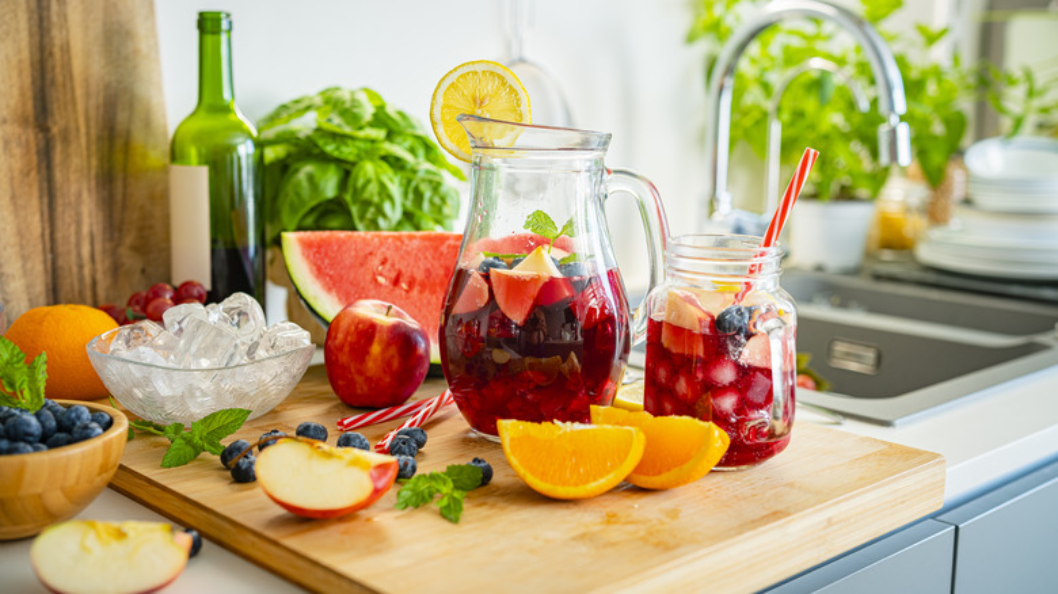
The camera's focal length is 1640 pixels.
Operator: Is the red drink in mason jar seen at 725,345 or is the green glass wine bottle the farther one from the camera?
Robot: green glass wine bottle
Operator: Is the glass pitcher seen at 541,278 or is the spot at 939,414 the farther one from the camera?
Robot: spot at 939,414
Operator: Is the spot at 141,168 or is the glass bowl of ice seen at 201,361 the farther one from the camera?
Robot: spot at 141,168
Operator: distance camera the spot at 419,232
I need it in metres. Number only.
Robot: 1.35
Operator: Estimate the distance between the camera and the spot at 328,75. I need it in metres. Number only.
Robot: 1.51
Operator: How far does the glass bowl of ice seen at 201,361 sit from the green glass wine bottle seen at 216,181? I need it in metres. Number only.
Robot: 0.24
